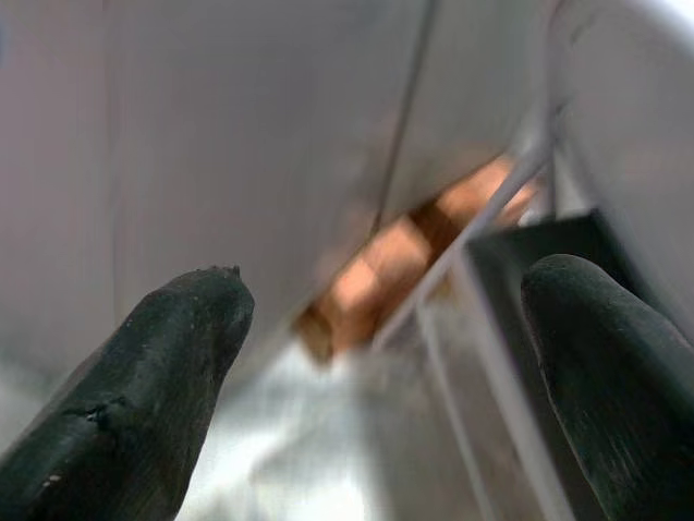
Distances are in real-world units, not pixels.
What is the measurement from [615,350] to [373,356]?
85.0 cm

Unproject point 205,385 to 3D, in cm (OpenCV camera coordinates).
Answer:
(-2.4, 2.1, 7.5)

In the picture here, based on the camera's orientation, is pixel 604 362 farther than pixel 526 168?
No

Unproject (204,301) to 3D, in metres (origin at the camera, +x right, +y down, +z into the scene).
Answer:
(-0.025, 0.007, 0.078)

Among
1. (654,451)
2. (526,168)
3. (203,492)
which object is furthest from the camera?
(203,492)

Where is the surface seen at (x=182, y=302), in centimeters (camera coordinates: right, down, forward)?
(-2.8, 0.7, 7.4)

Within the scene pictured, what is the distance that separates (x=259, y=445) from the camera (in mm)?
781

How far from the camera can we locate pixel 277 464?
76.6cm

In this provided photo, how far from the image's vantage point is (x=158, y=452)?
6.1 centimetres

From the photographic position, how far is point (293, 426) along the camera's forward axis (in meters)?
0.807

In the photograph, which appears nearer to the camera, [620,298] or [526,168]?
[620,298]

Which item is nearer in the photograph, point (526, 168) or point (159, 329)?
point (159, 329)

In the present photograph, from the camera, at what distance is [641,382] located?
0.206 ft

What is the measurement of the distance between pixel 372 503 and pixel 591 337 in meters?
0.794

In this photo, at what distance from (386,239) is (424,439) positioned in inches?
15.13

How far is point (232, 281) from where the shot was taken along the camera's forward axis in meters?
0.089

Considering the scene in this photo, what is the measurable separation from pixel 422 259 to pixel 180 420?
0.787 meters

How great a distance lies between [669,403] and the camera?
6.0 centimetres

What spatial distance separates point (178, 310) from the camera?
7.2 cm

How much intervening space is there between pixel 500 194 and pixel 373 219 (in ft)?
0.937

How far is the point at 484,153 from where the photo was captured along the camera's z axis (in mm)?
900

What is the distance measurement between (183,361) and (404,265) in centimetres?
75.2

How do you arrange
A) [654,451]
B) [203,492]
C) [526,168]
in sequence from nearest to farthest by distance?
[654,451] < [526,168] < [203,492]
